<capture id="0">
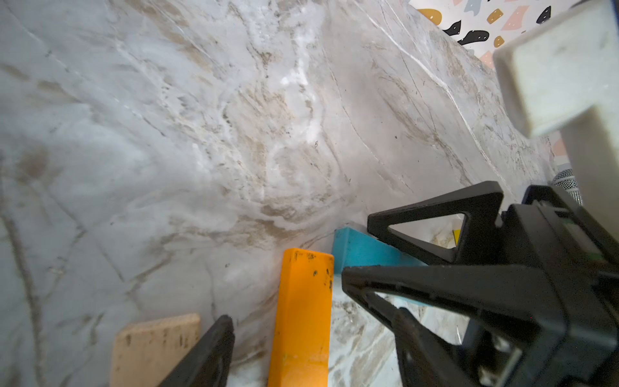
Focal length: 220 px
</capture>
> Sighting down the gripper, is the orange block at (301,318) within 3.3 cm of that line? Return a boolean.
true
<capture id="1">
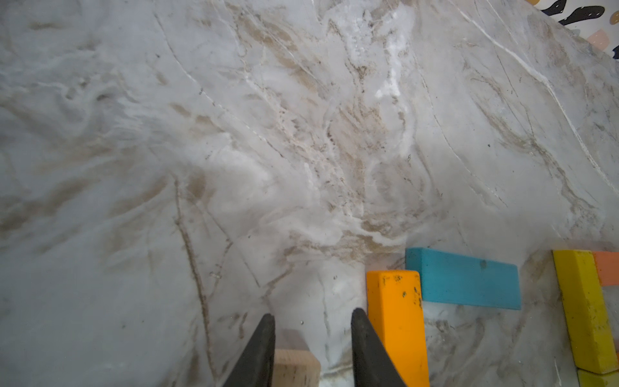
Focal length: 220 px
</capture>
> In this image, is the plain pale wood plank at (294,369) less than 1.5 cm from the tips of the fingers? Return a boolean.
false
